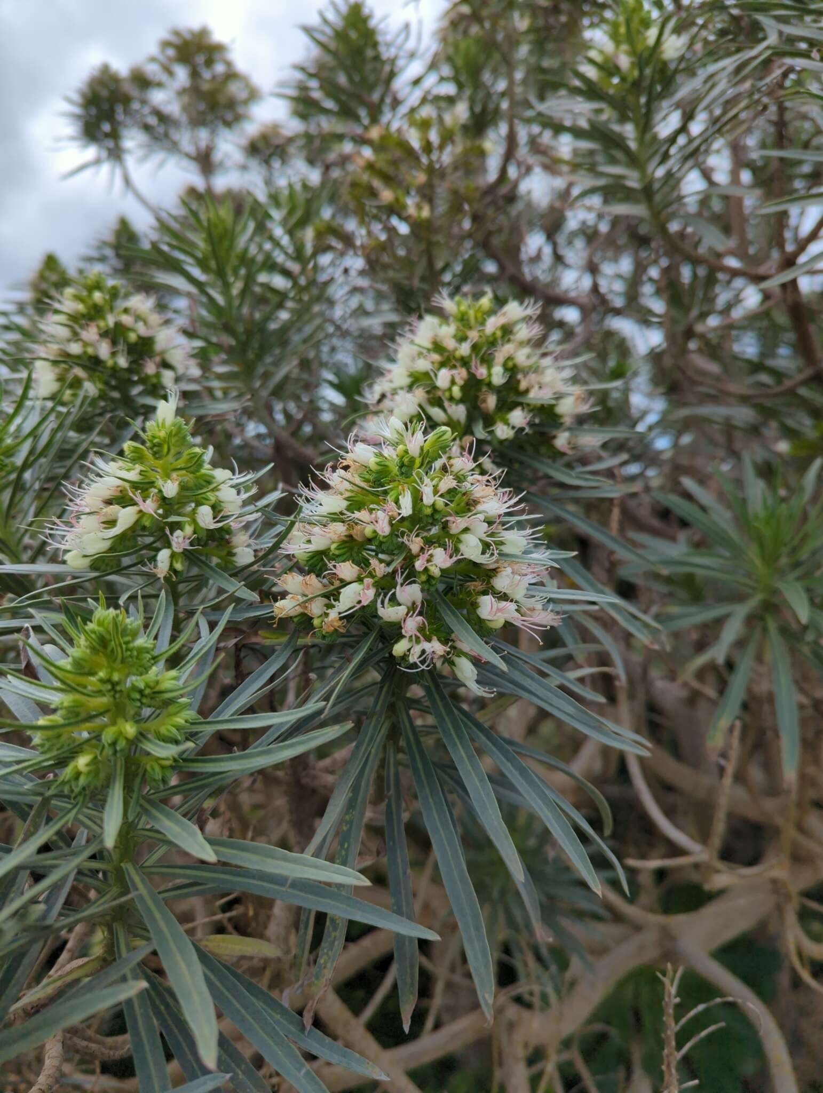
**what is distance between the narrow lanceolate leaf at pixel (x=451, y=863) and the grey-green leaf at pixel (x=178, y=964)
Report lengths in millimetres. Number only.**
76

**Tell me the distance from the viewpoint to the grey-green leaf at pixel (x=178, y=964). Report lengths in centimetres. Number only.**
20.5

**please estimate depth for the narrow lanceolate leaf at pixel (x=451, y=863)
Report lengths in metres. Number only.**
0.244

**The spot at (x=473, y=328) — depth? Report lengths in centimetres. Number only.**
33.5

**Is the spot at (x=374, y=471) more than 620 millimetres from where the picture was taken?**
No

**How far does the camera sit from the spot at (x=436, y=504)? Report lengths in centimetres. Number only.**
24.6

